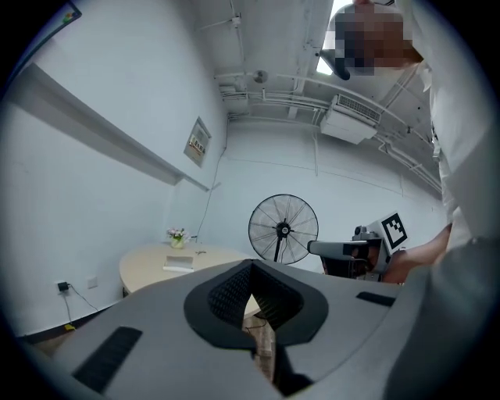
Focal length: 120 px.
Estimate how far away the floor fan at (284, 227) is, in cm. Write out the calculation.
Actual span ≈ 76.8 cm
Opposite edges: (249, 220), (316, 235)
Span in pixels = √((316 − 249)² + (235 − 220)²) = 69 px
Depth = focal length × actual span / span in pixels = 120 × 76.8 / 69 = 133.6 cm
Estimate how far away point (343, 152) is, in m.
1.985
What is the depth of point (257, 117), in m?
2.098
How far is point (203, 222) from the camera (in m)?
1.934
